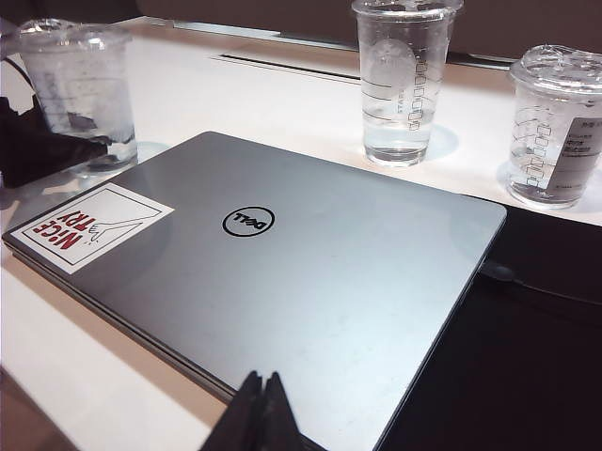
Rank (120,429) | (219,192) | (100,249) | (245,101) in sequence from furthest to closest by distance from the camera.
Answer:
(245,101)
(219,192)
(100,249)
(120,429)

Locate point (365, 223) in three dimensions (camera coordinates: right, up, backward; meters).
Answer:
(0.043, 0.001, -0.314)

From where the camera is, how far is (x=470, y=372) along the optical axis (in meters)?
0.23

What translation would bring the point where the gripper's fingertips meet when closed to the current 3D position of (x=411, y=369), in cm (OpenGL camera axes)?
(6.1, -3.6, -11.8)

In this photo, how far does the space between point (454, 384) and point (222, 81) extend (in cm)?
58.8

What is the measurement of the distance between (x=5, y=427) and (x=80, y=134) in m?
0.25

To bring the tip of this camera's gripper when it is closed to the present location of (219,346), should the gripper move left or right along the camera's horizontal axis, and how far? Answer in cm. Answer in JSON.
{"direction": "left", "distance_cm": 3.8}

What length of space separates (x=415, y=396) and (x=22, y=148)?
36.1 centimetres

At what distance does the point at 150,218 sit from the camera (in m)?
0.34

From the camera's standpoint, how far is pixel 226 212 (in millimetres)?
335

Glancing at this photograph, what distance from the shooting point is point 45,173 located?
37.7cm

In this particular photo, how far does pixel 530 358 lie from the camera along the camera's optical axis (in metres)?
0.24

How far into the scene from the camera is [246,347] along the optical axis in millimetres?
231

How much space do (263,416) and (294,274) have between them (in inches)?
7.32

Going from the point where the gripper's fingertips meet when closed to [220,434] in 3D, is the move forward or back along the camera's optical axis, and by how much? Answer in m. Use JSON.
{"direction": "back", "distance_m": 0.017}

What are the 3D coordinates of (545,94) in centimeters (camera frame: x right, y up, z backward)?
(16.8, 9.2, -30.3)

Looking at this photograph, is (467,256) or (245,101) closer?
(467,256)

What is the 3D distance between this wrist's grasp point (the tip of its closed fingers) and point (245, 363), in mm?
134

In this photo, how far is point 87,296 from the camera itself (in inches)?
10.78

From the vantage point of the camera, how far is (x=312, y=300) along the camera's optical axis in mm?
255

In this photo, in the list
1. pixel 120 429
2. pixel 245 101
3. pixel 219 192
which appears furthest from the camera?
pixel 245 101

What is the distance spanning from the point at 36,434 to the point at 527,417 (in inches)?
9.66

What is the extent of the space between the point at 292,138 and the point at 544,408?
367 millimetres

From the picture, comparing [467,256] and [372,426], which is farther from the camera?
[467,256]

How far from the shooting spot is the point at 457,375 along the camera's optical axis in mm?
229

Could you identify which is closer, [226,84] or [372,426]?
[372,426]

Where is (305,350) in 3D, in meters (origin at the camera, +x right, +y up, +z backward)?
(-0.001, -0.067, -0.226)
